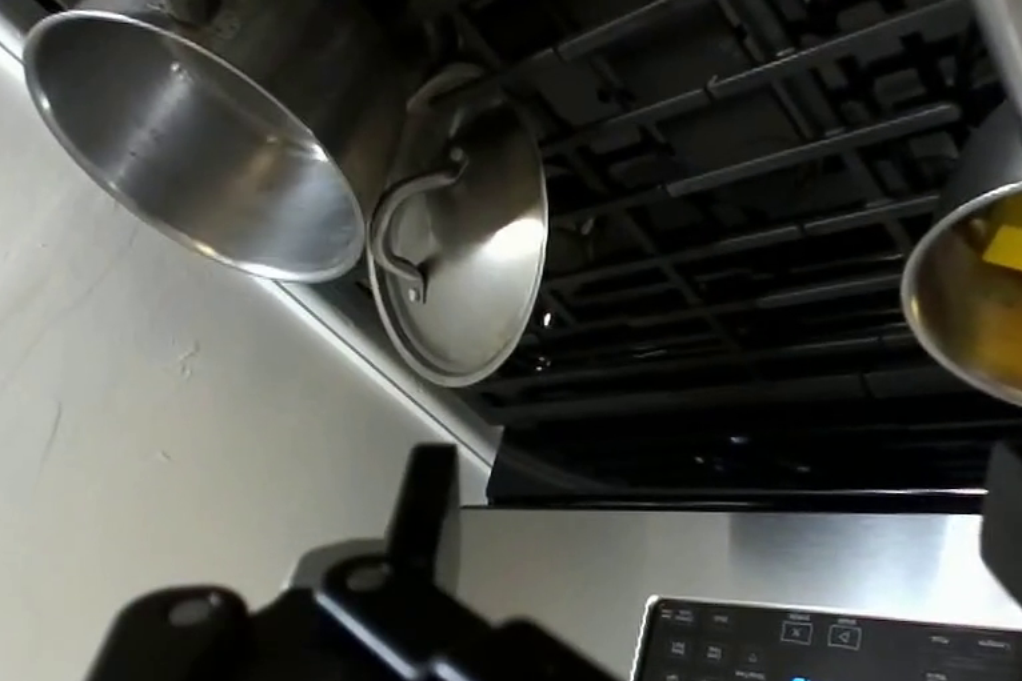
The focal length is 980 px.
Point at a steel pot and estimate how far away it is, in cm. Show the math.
Pixel: (251, 36)
Edges: (81, 3), (384, 184)
Size in pixels = √((384 − 81)² + (184 − 3)²) = 353 px
Actual size ≈ 16.5 cm
Depth = focal length × actual size ÷ size in pixels = 980 × 16.5 ÷ 353 = 45.8 cm
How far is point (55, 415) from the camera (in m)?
0.710
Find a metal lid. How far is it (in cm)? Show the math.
Pixel: (459, 216)
Edges: (440, 383), (474, 111)
Size in pixels = √((474 − 440)² + (383 − 111)²) = 274 px
Actual size ≈ 16.1 cm
Depth = focal length × actual size ÷ size in pixels = 980 × 16.1 ÷ 274 = 57.6 cm
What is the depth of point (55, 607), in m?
0.698
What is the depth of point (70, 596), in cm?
70.6
